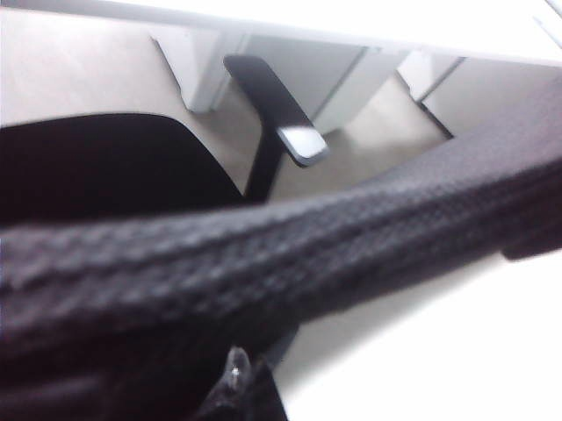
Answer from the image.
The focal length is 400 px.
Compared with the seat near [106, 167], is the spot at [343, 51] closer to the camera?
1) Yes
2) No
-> 2)
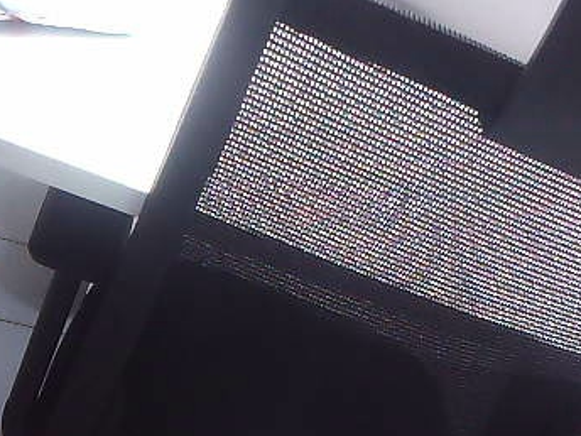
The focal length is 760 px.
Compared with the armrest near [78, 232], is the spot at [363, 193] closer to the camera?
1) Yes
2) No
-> 1)
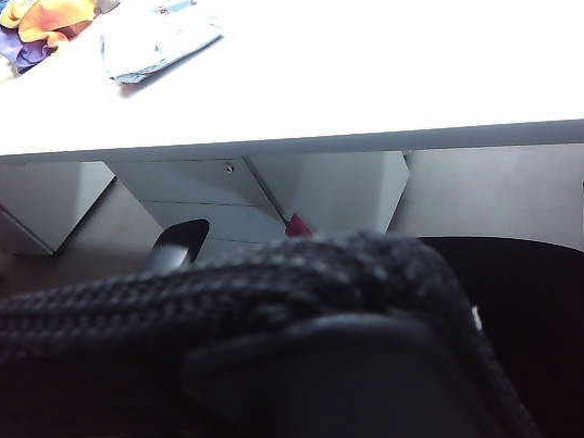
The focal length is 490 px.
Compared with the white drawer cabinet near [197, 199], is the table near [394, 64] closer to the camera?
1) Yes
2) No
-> 1)
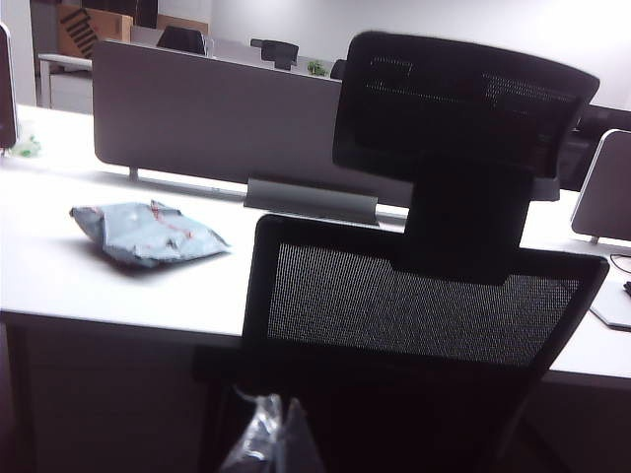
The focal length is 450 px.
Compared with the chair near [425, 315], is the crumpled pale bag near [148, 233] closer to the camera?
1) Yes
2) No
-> 2)
